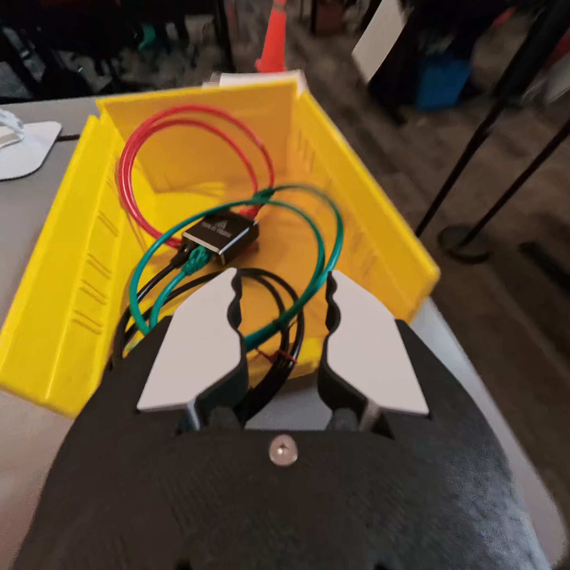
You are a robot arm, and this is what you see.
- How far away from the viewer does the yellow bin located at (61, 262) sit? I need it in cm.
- approximately 14.8 cm
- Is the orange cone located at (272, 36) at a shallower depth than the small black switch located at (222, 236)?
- nope
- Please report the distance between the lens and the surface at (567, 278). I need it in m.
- approximately 1.059 m
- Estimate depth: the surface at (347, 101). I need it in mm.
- approximately 2134 mm
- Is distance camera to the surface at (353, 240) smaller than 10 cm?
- nope
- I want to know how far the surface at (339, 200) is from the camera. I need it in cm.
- approximately 21.1 cm
